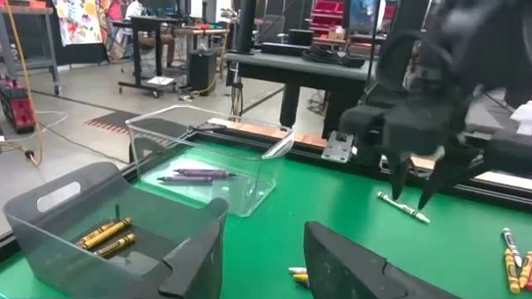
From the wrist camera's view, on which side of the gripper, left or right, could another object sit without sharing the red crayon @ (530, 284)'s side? left
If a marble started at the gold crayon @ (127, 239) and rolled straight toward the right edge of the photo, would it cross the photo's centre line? yes
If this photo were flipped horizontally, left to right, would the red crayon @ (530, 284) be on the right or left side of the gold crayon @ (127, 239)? left
